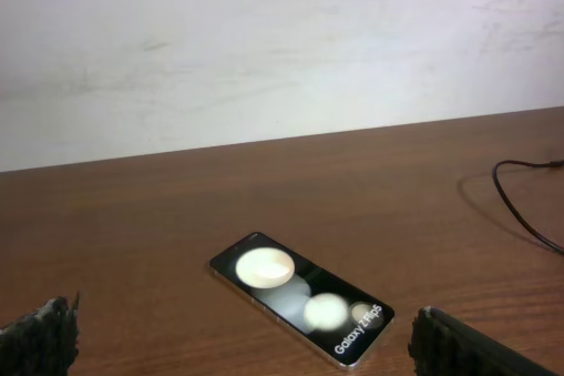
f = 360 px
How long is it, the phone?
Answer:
0.165 metres
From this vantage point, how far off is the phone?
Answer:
0.294 metres
